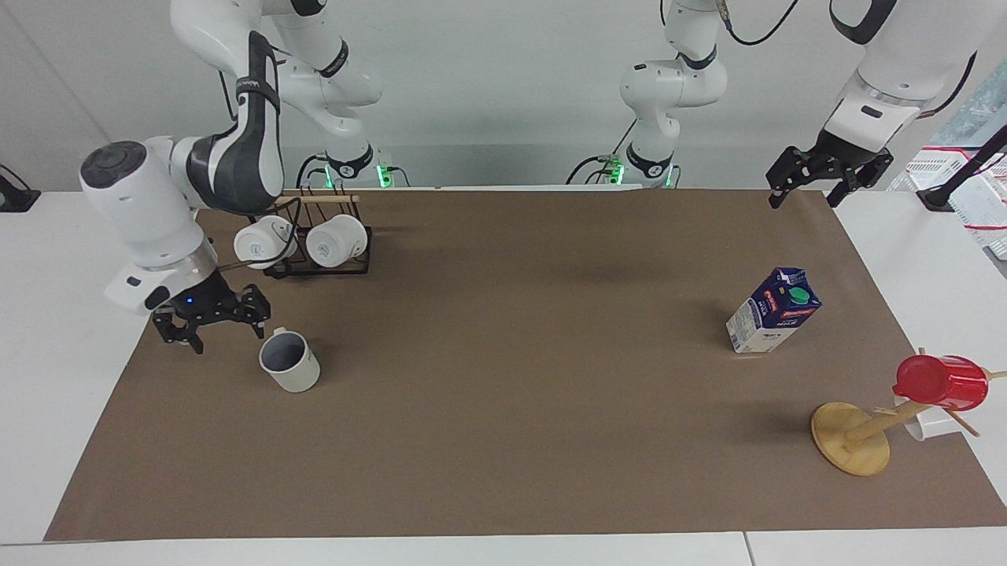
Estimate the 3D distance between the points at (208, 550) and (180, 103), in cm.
154.6
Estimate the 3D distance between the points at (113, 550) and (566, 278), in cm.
92.7
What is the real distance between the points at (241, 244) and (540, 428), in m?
0.679
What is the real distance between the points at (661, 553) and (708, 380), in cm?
33.2
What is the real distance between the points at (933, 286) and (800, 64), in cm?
95.8
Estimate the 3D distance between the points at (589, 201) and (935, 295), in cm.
80.2
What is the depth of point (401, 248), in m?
1.133
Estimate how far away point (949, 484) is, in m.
0.846
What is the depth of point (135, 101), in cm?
167.1
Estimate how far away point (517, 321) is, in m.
1.021
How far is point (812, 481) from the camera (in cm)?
84.1
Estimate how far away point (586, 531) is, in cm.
78.8
